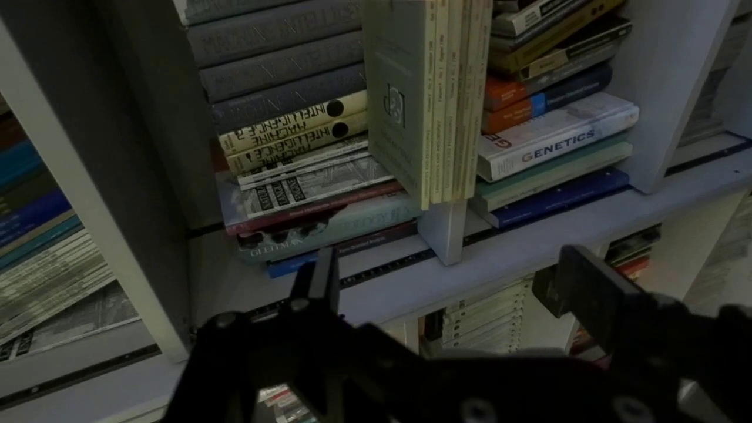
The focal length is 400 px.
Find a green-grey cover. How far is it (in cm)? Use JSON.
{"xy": [398, 42], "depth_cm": 39.9}
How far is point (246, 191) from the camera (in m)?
0.533
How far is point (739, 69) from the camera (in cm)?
78.9
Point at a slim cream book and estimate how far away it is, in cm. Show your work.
Position in the image: (278, 128)
Edges: (222, 146), (366, 100)
Span in the image = sqrt((366 - 222)^2 + (146 - 100)^2) = 151 px
Real span: about 19.5 cm
Depth = focal length * real span / span in the image = 400 * 19.5 / 151 = 51.7 cm
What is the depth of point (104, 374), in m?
0.484
